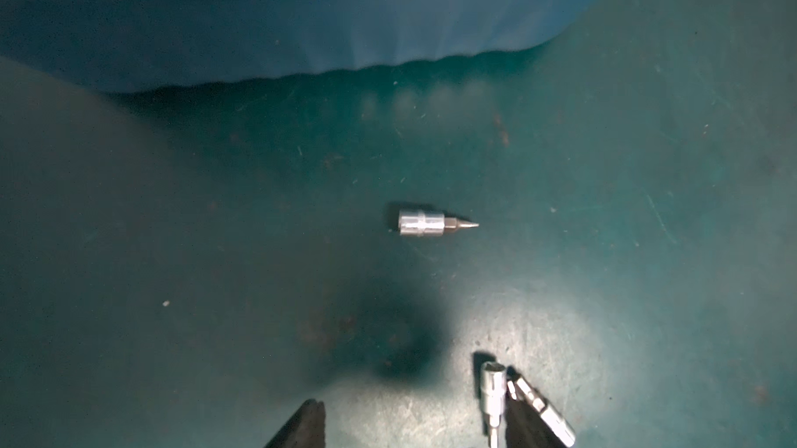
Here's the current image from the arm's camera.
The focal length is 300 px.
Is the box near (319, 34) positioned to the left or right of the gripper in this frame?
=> Left
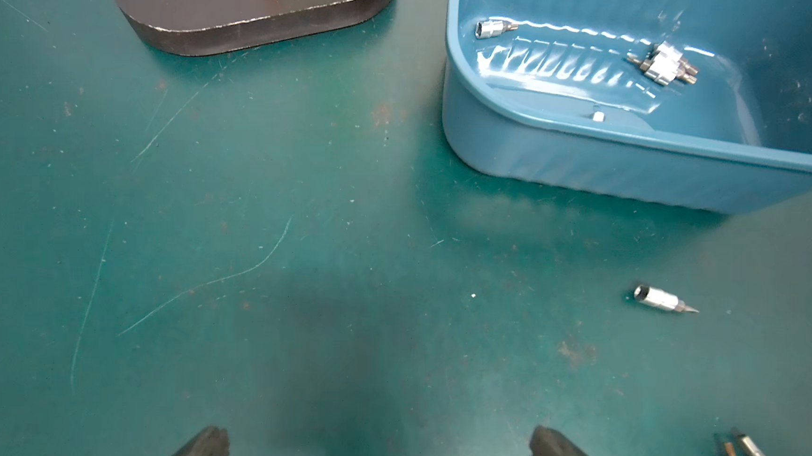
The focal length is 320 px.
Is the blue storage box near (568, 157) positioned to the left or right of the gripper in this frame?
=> Right
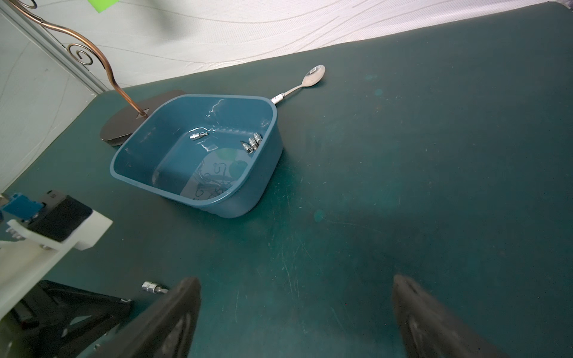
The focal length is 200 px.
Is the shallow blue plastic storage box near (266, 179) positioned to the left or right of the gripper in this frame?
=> Left
